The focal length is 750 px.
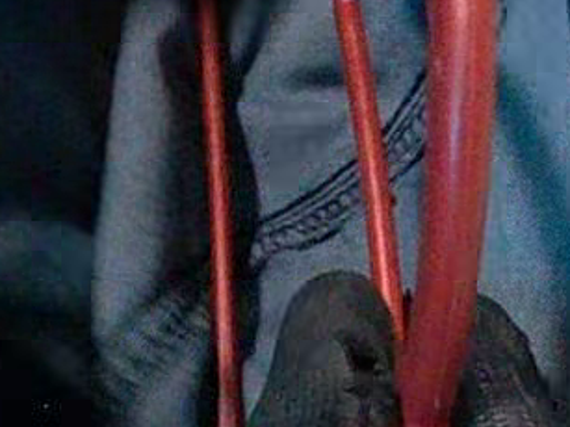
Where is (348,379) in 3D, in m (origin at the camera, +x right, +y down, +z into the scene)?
(0.006, 0.015, 0.067)

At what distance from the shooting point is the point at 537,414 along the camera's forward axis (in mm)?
66

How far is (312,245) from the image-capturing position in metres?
0.140

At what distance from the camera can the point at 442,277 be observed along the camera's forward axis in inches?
2.36

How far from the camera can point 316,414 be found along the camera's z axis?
2.54 inches

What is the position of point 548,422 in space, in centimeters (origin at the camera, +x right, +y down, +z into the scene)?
(2.4, 1.9, 6.6)

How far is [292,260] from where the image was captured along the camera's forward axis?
14.1 cm

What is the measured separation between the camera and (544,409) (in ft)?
0.221

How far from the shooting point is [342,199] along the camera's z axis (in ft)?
0.454

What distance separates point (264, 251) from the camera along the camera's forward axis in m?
0.143

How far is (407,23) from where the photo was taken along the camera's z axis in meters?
0.135

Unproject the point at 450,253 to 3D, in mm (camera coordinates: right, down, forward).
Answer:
(13, 3, 59)
